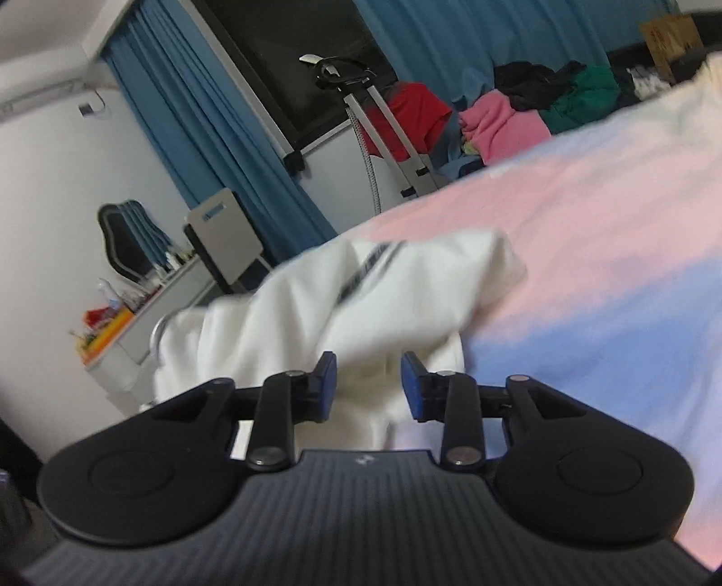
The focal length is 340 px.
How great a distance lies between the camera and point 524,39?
1149 millimetres

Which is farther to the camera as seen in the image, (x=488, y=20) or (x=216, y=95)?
(x=216, y=95)

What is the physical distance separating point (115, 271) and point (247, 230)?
83.4 centimetres

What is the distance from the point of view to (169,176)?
198.2 centimetres

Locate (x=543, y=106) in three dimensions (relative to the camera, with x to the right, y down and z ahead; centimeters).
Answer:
(68.4, -69.0, 103.4)

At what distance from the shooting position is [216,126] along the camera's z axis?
1723 mm

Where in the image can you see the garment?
[361,298]

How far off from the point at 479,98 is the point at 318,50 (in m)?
0.944

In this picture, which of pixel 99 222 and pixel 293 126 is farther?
pixel 293 126

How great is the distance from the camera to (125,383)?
104.7cm

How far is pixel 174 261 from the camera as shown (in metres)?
1.705

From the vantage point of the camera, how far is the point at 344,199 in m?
1.946

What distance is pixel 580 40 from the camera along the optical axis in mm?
1030

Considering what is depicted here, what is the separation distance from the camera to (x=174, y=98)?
1.673 metres

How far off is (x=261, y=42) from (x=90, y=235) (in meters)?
1.518

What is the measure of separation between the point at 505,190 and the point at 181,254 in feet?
6.150

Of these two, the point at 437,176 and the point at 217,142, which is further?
the point at 217,142

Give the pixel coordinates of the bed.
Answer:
[586,253]

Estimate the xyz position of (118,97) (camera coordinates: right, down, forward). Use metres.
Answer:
(-1.861, -1.402, 1.693)
